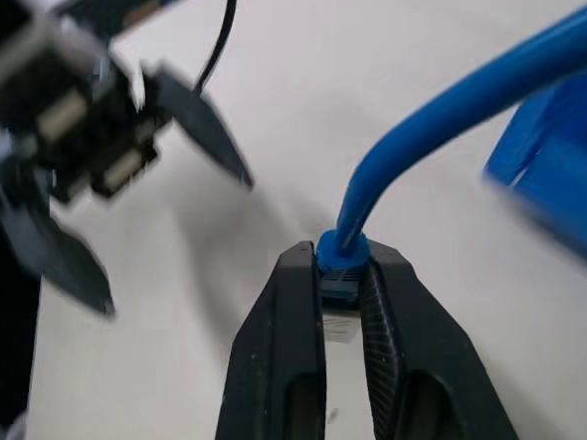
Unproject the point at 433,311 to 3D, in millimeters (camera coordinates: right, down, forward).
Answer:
(25, 16, 69)

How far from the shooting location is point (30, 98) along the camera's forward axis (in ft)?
0.47

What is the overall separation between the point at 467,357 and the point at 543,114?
143mm

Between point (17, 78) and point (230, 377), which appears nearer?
point (230, 377)

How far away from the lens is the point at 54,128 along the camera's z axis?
15.0 cm

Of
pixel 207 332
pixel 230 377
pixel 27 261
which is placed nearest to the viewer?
pixel 230 377

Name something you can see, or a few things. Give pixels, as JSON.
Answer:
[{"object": "blue cable", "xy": [449, 102]}]

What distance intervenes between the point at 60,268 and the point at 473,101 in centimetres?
14.0

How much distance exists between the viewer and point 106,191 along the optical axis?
18.1 centimetres

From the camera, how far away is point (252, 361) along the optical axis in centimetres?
6.2

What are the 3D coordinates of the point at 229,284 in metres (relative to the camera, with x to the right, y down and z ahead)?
(-0.039, 0.039, 0.240)

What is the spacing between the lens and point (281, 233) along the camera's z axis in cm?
24.8

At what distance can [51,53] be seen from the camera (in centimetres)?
14.5

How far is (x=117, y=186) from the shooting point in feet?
0.60

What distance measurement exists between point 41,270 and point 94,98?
6.9 centimetres

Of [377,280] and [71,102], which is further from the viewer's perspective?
[71,102]

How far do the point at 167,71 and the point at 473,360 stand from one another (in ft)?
0.57

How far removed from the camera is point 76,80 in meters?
0.15
